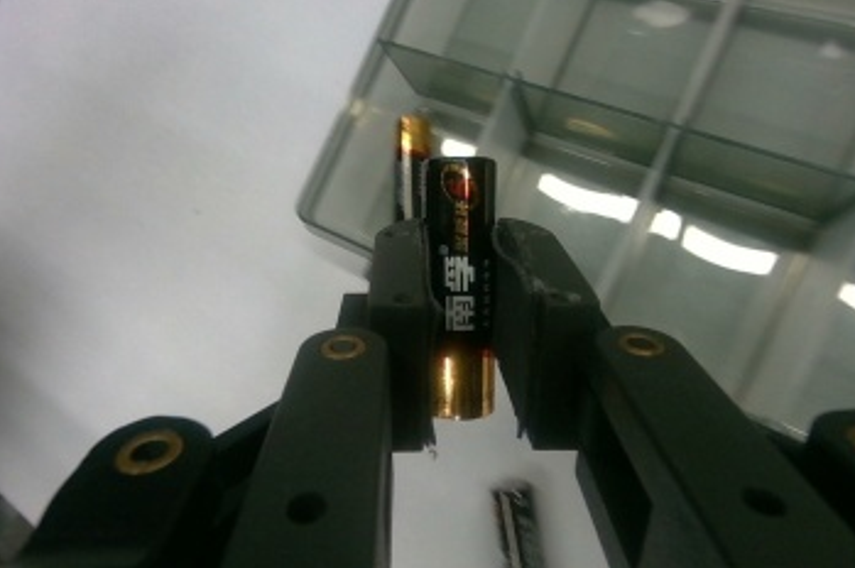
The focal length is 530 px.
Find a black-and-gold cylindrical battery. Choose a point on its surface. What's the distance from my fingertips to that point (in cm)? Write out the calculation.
Where the fingertips would meet: at (462, 307), depth ≈ 11.2 cm
Black-and-gold cylindrical battery: at (459, 184), depth ≈ 10.5 cm
Forward = object depth − fingertip depth = 10.5 − 11.2 = -0.7 cm
Right of the fingertips ≈ -0.1 cm
Down from the fingertips ≈ -2.5 cm
Distance = √(forward² + right² + down²) = √((-0.7)² + (-0.1)² + (-2.5)²) = 2.6 cm
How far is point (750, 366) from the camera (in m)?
0.16
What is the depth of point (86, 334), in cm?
25.3
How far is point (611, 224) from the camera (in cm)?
17.9
